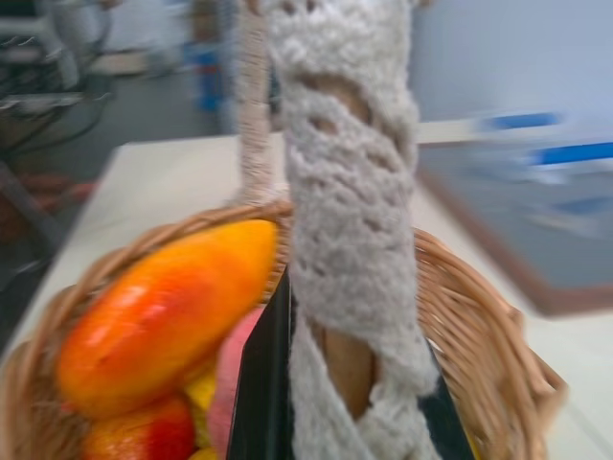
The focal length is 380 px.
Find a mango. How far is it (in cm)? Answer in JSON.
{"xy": [156, 431], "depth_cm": 16.2}
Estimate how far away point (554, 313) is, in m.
0.300
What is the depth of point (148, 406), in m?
0.164
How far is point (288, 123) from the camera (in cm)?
6.0
